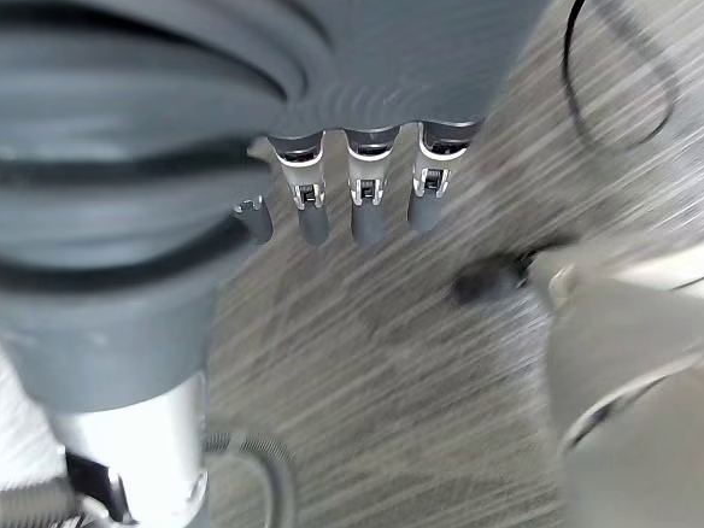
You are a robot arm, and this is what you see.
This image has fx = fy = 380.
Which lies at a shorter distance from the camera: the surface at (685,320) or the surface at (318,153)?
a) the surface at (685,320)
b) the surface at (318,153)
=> b)
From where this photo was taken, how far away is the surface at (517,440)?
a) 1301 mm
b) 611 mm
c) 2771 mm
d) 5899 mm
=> b)
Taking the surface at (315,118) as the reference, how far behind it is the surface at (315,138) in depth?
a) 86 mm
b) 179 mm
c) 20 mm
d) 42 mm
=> d)
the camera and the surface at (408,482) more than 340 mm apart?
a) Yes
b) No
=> a)
